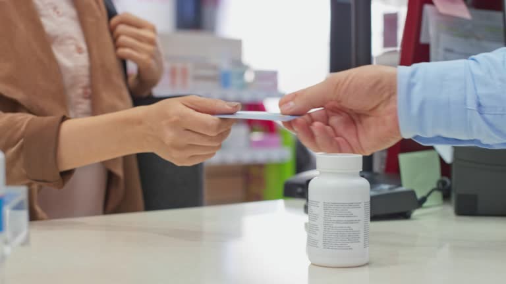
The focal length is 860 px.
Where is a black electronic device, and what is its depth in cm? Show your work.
Pixel: (380, 193)
Edges: (285, 183), (417, 201)
Size in the image = sqrt((417 - 285)**2 + (201 - 183)**2) = 133 px
Actual size ~ 15.4 cm
Depth = focal length * actual size / size in the image = 860 * 15.4 / 133 = 99.6 cm
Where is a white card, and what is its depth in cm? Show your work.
Pixel: (258, 116)
Edges: (215, 115), (299, 116)
Size in the image = sqrt((299 - 215)**2 + (116 - 115)**2) = 84 px
Actual size ~ 8.3 cm
Depth = focal length * actual size / size in the image = 860 * 8.3 / 84 = 85.0 cm
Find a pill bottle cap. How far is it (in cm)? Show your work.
Pixel: (338, 162)
Edges: (316, 162), (361, 163)
Size in the image = sqrt((361 - 316)**2 + (163 - 162)**2) = 45 px
Actual size ~ 4.0 cm
Depth = focal length * actual size / size in the image = 860 * 4.0 / 45 = 76.4 cm
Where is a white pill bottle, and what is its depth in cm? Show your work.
Pixel: (338, 212)
Edges: (338, 154), (338, 265)
Size in the image = 265 - 154 = 111 px
Actual size ~ 9.9 cm
Depth = focal length * actual size / size in the image = 860 * 9.9 / 111 = 76.7 cm
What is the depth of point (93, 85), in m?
1.12
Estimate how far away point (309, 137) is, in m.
0.98
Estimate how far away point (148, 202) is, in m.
1.19
